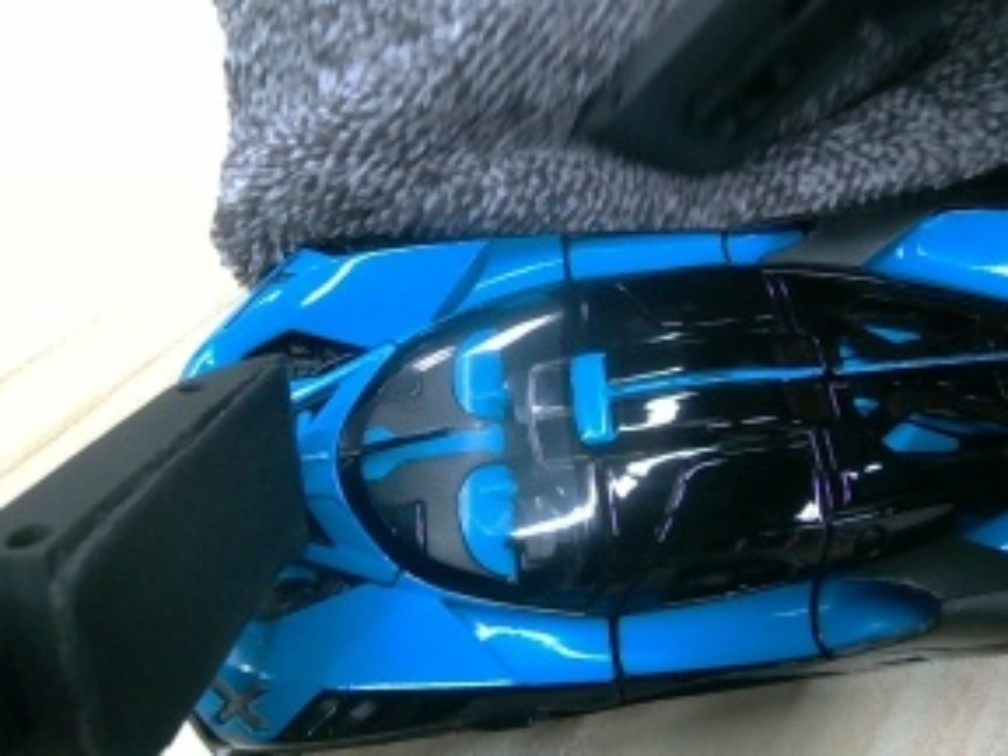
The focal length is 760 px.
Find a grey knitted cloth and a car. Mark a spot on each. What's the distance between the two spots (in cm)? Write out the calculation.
Grey knitted cloth: at (428, 29), depth ≈ 10.5 cm
Car: at (670, 446), depth ≈ 8.5 cm
Offset across the image ≈ 6.3 cm
Depth offset = 10.5 - 8.5 = 2.0 cm
Distance = √(offset across the image² + depth offset²) = √(6.3² + 2.0²) = 6.6 cm
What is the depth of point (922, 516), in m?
0.09
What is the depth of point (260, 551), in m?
0.07
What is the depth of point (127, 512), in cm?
5.5
